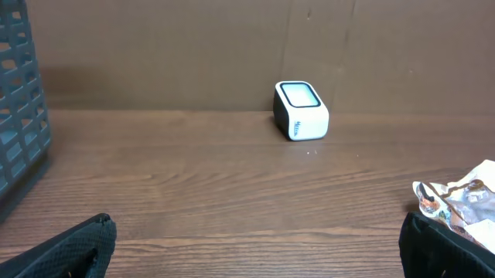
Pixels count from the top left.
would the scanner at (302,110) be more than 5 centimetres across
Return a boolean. true
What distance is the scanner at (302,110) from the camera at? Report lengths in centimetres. 49.2 centimetres
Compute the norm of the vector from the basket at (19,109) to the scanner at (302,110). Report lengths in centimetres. 42.9 centimetres
